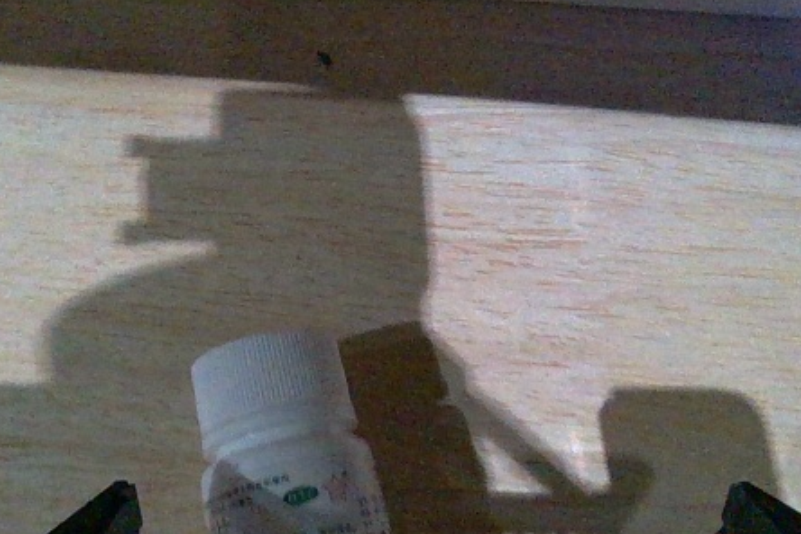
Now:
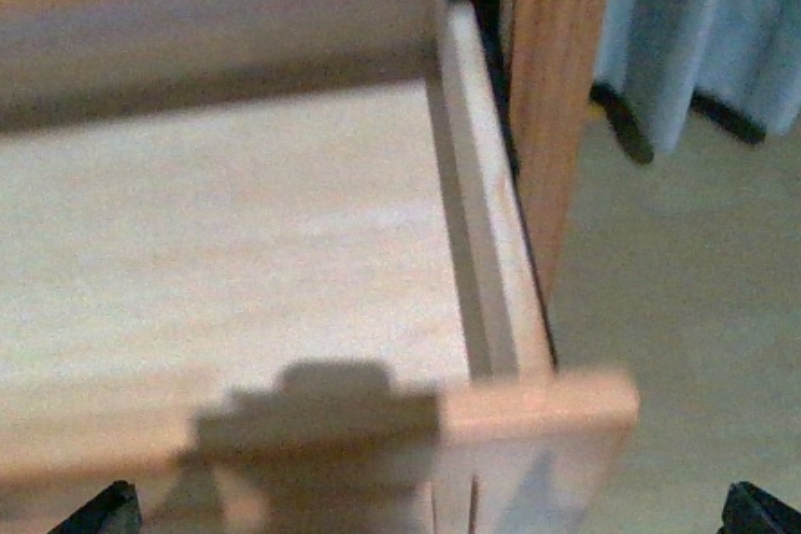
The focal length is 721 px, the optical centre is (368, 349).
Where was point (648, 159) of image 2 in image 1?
out of view
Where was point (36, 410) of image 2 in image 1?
out of view
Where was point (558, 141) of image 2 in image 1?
out of view
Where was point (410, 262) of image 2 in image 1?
out of view
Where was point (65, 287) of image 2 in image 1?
out of view
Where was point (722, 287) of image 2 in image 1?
out of view
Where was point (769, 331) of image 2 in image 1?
out of view
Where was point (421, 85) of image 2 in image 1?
out of view
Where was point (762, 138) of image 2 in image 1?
out of view
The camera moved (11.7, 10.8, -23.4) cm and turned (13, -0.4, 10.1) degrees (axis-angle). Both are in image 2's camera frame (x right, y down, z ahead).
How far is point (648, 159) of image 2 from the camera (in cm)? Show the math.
In image 1: out of view, so can't triangulate
Depth ≈ 75.9 cm
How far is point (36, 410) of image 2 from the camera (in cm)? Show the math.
In image 1: out of view, so can't triangulate
Depth ≈ 32.4 cm
